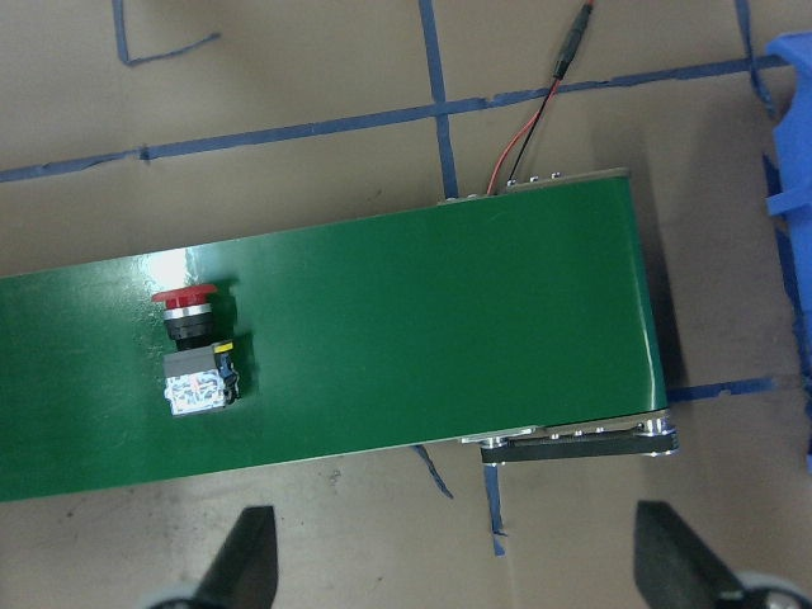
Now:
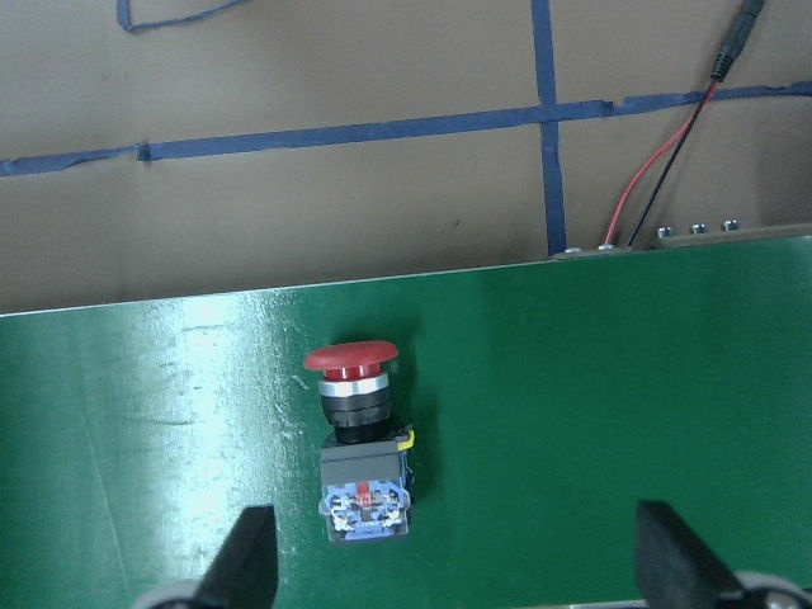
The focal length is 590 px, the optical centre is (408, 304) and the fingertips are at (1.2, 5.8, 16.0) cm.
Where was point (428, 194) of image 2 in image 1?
[356, 173]
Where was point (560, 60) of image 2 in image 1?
[446, 70]
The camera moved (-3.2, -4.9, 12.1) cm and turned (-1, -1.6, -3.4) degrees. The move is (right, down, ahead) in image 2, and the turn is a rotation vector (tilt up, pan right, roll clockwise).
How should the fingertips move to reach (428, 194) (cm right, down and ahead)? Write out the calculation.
Same point in image 1: (356, 173)
Lens distortion: small
Corrected for the turn = (356, 173) rotated by (1, 1.6, 3.4) degrees = (381, 160)
Shift in x = 381 - 428 = -47 px
Pixels from centre = 381 - 408 = -27 px
Depth = (focal length × move right - pixels from centre × move ahead) / shift = (590 × (-3.2) - (-27) × 12.1) / (-47) = (-1888 - (-326.7)) / (-47) = -1561.3 / (-47) = 33.2 cm
Right of the camera = (x - centre x) × depth / focal length = (428 - 408) × 33.2 / 590 = 1.1 cm
Down from the camera = (y - centre y) × depth / focal length = (194 - 304) × 33.2 / 590 = -6.2 cm
Offset = (right, down, depth) - fingertips = (1.1, -6.2, 33.2) - (1.2, 5.8, 16.0) = (-0.1, -12.0, 17.2) cm
Between the fingers? no
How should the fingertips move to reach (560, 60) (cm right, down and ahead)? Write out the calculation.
Same point in image 1: (446, 70)
Lens distortion: small
Corrected for the turn = (446, 70) rotated by (1, 1.6, 3.4) degrees = (477, 61)
Shift in x = 477 - 560 = -83 px
Pixels from centre = 477 - 408 = 69 px
Depth = (focal length × move right - pixels from centre × move ahead) / shift = (590 × (-3.2) - 69 × 12.1) / (-83) = (-1888 - 834.9) / (-83) = -2722.9 / (-83) = 32.8 cm
Right of the camera = (x - centre x) × depth / focal length = (560 - 408) × 32.8 / 590 = 8.5 cm
Down from the camera = (y - centre y) × depth / focal length = (60 - 304) × 32.8 / 590 = -13.6 cm
Offset = (right, down, depth) - fingertips = (8.5, -13.6, 32.8) - (1.2, 5.8, 16.0) = (7.3, -19.4, 16.8) cm
Between the fingers? no
